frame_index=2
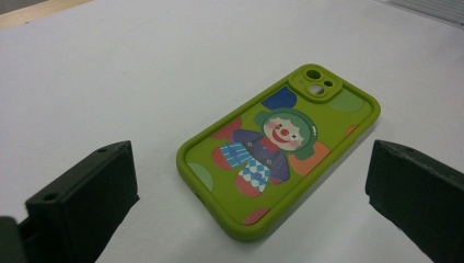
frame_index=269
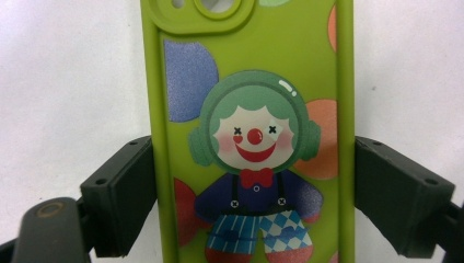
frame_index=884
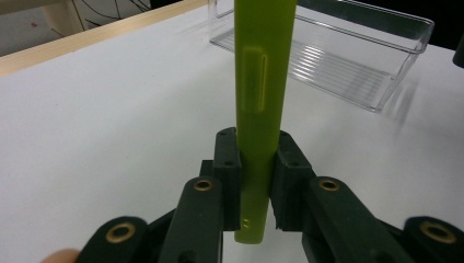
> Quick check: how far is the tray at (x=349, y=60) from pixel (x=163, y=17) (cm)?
34.0 cm
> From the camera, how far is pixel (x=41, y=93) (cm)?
25.8 cm
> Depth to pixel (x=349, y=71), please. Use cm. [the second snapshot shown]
7.7 cm
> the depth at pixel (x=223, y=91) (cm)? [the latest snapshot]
28.2 cm
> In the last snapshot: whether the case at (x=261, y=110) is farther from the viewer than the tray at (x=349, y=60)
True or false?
False
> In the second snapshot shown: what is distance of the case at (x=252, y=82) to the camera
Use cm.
7.9 cm
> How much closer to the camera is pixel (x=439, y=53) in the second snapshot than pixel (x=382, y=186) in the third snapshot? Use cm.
10.5 cm
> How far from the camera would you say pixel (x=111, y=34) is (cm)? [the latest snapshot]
40.3 cm
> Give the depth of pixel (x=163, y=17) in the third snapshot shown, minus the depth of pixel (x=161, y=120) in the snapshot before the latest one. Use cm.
37.1 cm
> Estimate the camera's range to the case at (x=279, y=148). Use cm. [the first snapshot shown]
16.6 cm
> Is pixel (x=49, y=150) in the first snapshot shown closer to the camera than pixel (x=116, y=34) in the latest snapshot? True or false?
True
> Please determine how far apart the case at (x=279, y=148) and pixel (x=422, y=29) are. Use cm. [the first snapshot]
25.7 cm
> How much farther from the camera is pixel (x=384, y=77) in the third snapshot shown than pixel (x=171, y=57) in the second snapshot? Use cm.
23.6 cm
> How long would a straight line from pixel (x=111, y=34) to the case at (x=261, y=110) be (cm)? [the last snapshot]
42.1 cm
